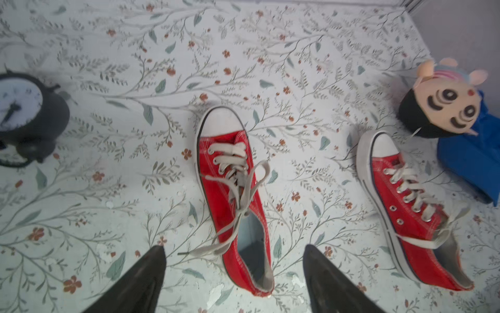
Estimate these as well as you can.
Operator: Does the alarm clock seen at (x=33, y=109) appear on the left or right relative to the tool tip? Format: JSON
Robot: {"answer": "left"}
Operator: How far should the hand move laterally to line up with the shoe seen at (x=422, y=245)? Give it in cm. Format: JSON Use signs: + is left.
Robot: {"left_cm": -28.1}
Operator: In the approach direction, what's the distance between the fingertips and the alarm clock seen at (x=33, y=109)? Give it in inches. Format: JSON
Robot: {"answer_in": 6.4}
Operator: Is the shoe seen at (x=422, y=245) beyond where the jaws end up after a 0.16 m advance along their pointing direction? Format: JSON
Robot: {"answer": false}
